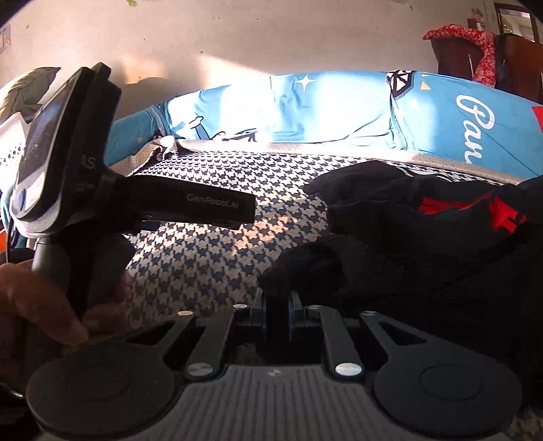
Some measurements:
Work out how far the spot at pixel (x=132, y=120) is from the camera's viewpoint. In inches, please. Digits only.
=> 25.2
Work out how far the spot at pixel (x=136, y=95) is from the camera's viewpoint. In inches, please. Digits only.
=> 30.7
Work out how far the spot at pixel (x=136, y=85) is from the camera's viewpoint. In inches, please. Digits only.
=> 29.8
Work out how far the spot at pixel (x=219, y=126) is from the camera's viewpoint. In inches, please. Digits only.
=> 24.9
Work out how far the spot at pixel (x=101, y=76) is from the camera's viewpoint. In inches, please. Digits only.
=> 3.4
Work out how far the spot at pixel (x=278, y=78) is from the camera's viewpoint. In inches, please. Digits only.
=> 20.4
